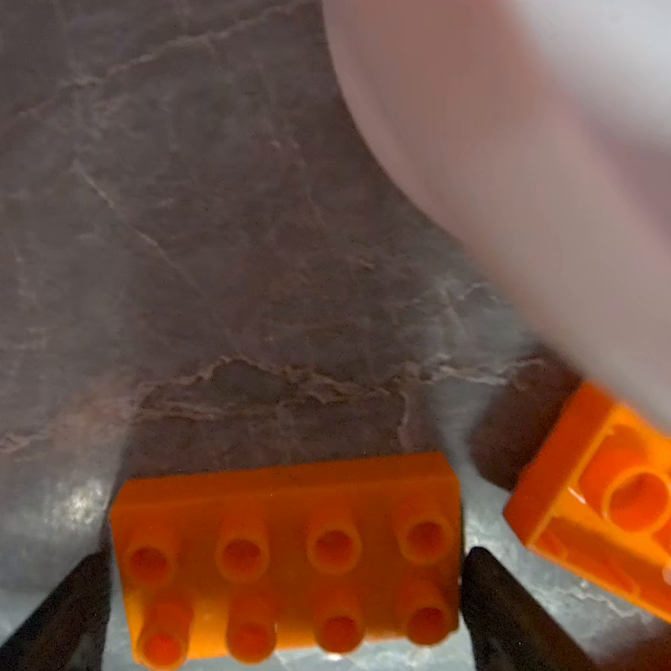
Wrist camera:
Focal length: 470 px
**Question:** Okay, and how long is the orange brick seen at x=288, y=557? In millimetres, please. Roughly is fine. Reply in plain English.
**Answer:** 61 millimetres, roughly.

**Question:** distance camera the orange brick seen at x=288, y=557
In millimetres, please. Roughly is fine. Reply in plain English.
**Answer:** 84 millimetres or so.

